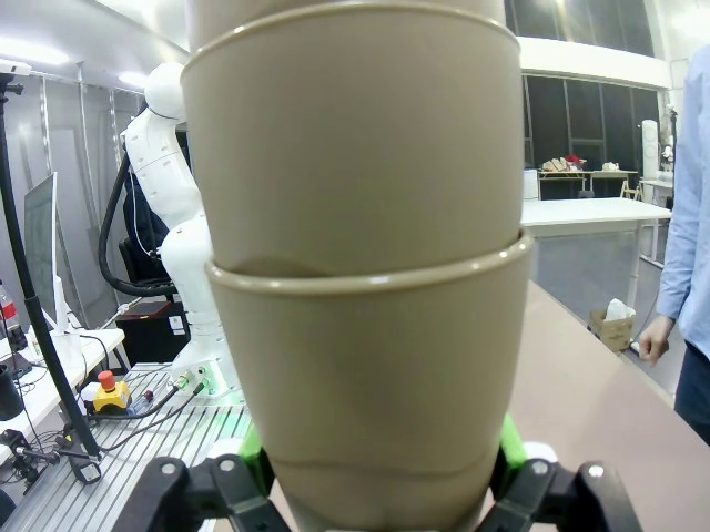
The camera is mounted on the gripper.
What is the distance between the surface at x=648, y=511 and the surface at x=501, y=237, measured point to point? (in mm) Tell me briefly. Around 428mm.
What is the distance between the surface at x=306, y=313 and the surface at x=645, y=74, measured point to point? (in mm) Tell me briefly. Around 7885mm.
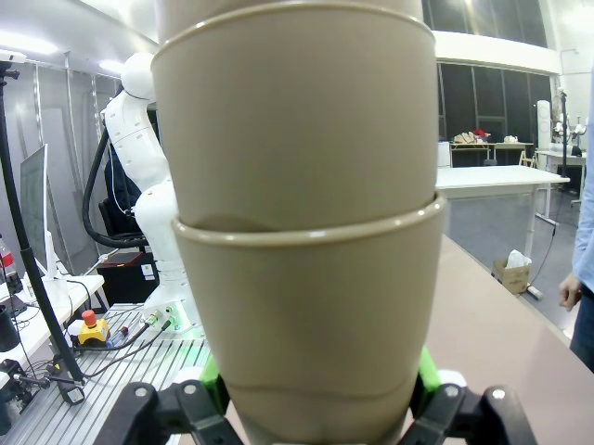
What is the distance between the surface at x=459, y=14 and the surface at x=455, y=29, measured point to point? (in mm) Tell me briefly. Around 355mm.
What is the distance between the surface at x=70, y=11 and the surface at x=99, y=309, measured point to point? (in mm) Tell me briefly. Around 2681mm.
